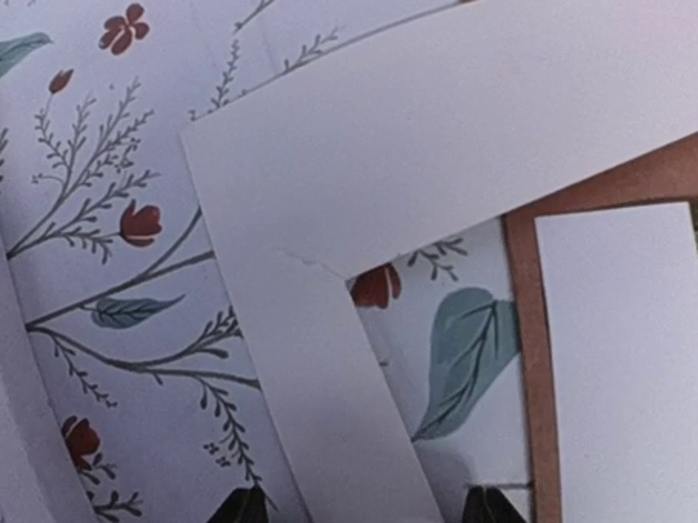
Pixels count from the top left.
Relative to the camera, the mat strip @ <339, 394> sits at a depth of 10.2cm.
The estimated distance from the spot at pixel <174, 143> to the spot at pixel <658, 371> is 12.1cm.
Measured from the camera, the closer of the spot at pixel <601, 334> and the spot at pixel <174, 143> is the spot at pixel <601, 334>.
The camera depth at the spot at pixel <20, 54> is 13.3cm.
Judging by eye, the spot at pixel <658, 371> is 9.6cm from the camera.
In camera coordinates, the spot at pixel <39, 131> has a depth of 12.5cm.
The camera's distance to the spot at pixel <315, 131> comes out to 11.3cm.
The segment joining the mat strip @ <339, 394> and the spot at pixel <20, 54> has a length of 13.8cm.
